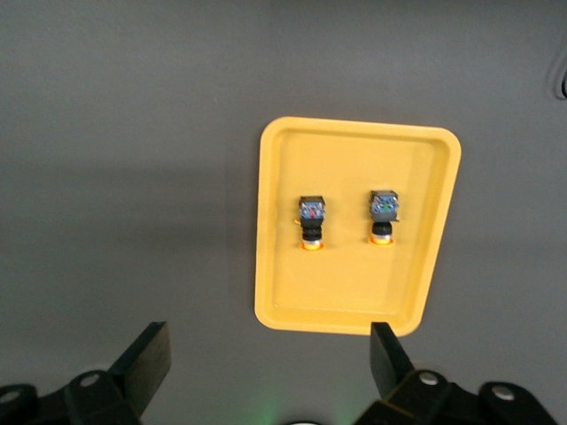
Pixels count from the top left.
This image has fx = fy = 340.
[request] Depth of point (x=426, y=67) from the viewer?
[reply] 44 centimeters
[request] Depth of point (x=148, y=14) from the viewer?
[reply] 43 centimeters
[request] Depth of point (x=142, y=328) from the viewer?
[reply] 60 centimeters
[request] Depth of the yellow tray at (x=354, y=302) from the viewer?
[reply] 57 centimeters
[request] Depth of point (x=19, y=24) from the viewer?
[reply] 43 centimeters
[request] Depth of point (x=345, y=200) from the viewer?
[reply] 50 centimeters
